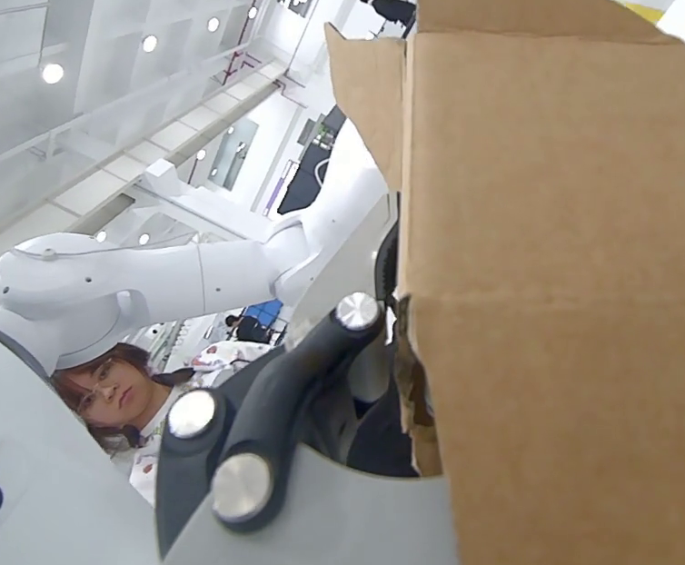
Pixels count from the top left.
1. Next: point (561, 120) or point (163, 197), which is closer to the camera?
Closer: point (561, 120)
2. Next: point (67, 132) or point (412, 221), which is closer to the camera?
Closer: point (412, 221)
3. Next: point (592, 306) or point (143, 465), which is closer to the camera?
Closer: point (592, 306)
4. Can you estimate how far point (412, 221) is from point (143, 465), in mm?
Approximately 1144 mm.
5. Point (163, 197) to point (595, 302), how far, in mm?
Around 6363 mm, point to point.
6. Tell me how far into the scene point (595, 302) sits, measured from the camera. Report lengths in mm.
I'd estimate 63 mm.
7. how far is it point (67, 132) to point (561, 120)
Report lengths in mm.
6337 mm or so.
